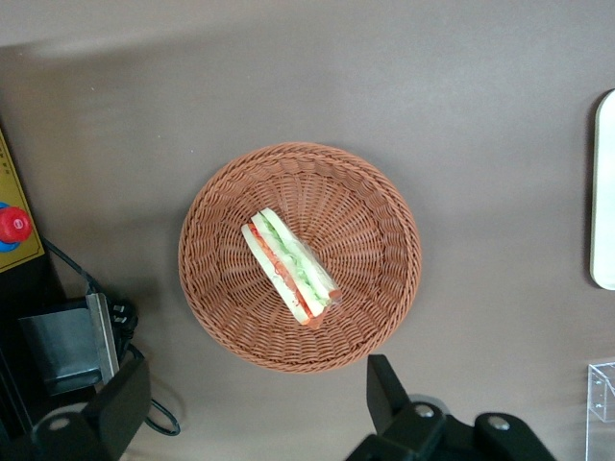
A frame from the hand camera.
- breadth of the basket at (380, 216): 11.5 inches
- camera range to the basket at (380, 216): 18.6 inches
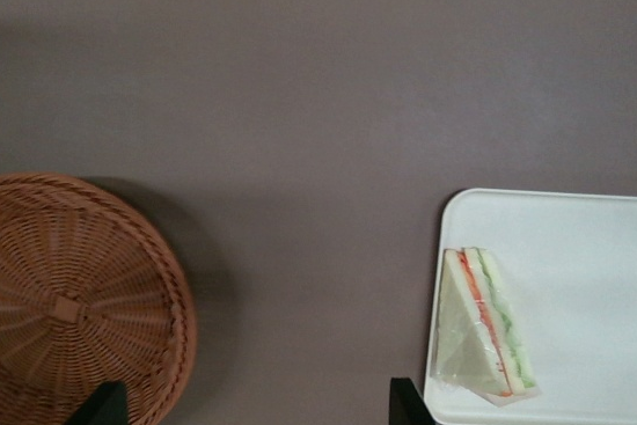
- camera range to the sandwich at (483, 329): 16.4 inches
